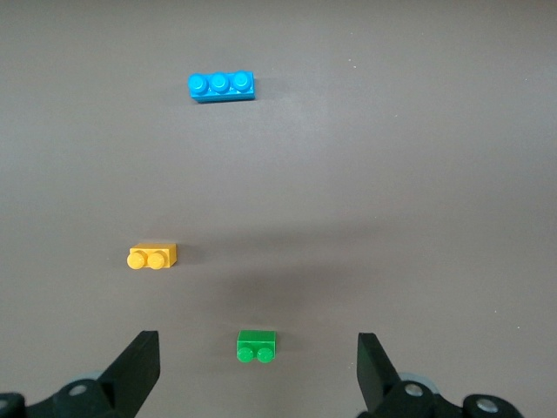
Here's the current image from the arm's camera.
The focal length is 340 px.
As a diptych made by cutting this image in two, which panel omits the yellow block near 157,256, left or right?
A) left B) right
-> B
Would the left-right distance between the yellow block near 157,256 and the green brick near 254,344 start shrinking if the yellow block near 157,256 rolled toward the left of the picture?
A) no B) yes
-> A
A horizontal line sweeps up the photo from the bottom edge. Which of the green brick near 254,344 or the blue three-stud brick near 219,86 does it touch first?
A) the green brick B) the blue three-stud brick
-> A
